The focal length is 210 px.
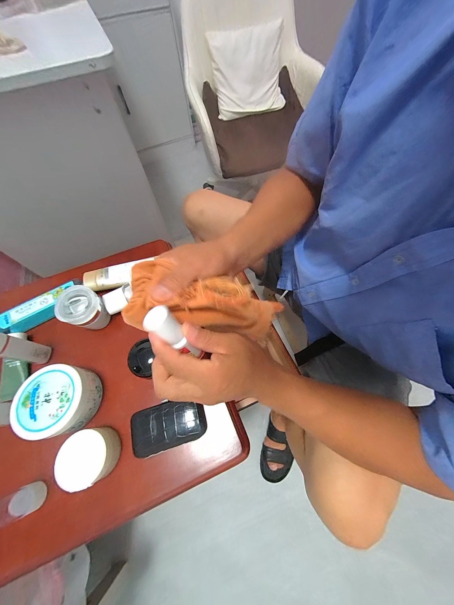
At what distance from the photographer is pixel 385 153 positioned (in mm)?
195

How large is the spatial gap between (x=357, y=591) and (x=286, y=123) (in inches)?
60.79

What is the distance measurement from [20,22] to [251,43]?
74.3 cm

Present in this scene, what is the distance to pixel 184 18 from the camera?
0.66 meters

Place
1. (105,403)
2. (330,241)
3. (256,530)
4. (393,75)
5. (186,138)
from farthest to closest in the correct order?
(186,138), (256,530), (105,403), (330,241), (393,75)

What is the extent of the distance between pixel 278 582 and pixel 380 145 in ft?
3.25

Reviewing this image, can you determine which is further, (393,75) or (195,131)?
(195,131)

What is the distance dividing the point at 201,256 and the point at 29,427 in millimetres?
323

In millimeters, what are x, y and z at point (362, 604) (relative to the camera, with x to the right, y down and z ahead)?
(374, 838, 575)

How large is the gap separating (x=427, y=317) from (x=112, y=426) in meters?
0.43

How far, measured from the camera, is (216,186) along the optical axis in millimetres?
1169

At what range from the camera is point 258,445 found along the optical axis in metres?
0.72

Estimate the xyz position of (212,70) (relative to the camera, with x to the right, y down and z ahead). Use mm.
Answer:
(-55, -877, 785)

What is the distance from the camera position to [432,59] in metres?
0.15

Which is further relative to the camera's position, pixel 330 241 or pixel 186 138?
pixel 186 138

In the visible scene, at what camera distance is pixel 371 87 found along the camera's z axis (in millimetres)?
179

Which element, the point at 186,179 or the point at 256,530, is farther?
the point at 186,179

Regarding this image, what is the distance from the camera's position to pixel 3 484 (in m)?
0.30

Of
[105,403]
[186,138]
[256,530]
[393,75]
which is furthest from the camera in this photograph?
[186,138]

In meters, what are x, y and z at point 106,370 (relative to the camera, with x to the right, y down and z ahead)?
(-0.214, 0.122, 0.370)

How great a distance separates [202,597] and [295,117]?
1.60m

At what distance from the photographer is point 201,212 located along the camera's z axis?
1.712 ft

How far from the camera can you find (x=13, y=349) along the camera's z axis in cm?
31.2
